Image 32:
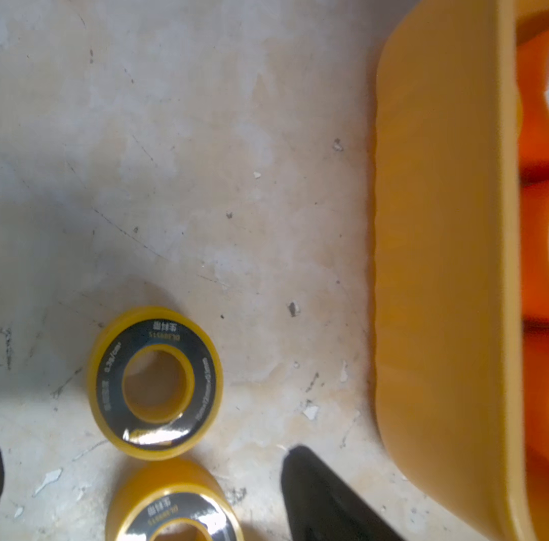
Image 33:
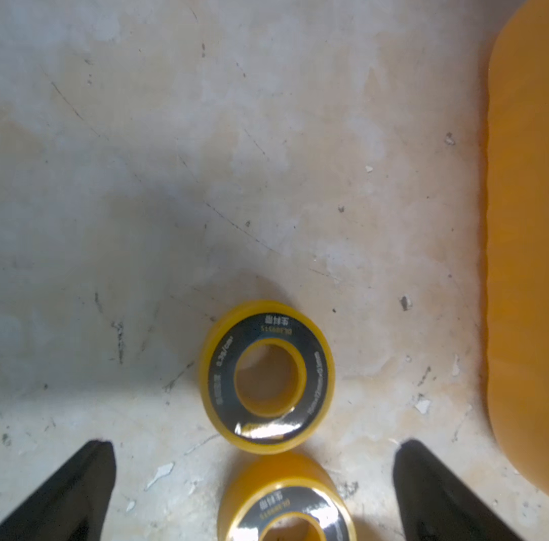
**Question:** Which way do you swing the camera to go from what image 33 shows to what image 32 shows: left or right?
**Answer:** right

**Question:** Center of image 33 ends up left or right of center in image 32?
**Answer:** left

